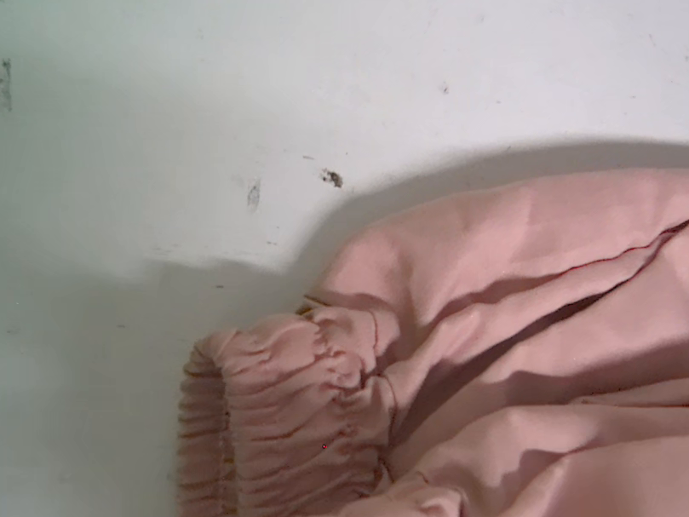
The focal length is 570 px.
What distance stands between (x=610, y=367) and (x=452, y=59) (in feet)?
0.341

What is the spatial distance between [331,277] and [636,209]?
105 mm

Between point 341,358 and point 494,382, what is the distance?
51 mm

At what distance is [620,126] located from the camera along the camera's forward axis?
0.693 feet

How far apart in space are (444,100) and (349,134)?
0.036 metres

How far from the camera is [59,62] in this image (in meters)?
0.144

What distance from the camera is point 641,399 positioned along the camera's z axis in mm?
179

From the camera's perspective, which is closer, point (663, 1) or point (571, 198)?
point (571, 198)

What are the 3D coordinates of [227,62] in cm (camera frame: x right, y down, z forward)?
(-3.2, -4.9, 16.0)

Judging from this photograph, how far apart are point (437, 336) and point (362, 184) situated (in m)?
0.046

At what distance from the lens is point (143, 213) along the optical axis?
14.4cm

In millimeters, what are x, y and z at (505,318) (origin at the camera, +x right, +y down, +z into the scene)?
(46, 17, 167)

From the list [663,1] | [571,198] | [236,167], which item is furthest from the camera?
[663,1]

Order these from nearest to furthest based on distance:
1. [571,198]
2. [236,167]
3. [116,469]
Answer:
[116,469] → [236,167] → [571,198]

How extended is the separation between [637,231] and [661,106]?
0.060 metres

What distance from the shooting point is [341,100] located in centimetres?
17.1

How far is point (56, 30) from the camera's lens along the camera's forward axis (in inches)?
5.72

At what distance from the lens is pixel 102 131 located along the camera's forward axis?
0.144m

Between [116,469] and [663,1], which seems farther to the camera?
[663,1]

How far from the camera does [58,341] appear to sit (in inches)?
5.15

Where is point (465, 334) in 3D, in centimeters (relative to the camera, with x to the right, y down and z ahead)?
(3.4, 2.0, 16.2)

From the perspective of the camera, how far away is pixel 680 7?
23.8 centimetres

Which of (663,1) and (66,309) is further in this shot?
(663,1)
